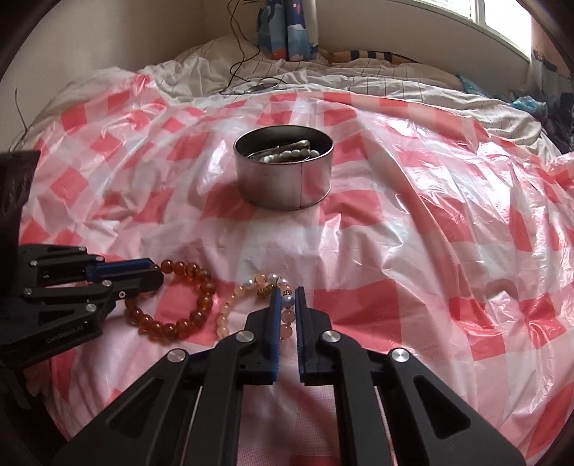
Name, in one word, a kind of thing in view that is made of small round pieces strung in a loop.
Bracelet

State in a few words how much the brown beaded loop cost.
Can't tell from the photo.

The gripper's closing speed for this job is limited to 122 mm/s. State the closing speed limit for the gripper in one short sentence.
The gripper's closing speed limit is 122 mm/s.

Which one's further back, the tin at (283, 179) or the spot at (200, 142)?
the spot at (200, 142)

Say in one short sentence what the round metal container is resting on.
The round metal container is on a red-and-white checked cover.

